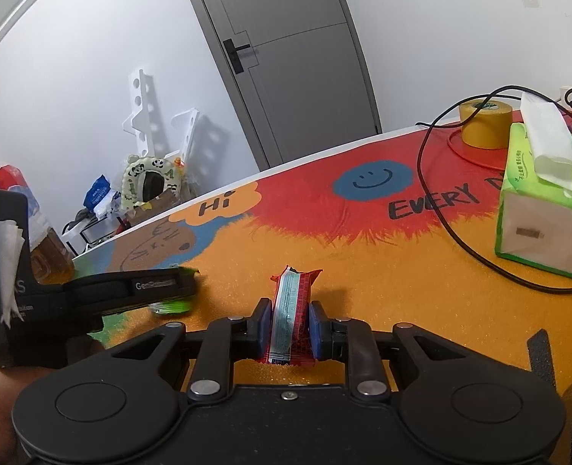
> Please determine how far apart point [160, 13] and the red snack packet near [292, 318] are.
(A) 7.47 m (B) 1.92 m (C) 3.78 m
B
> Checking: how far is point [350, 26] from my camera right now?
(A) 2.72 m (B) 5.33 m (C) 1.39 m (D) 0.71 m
C
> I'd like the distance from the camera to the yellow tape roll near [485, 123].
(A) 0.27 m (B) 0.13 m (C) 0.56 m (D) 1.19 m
A
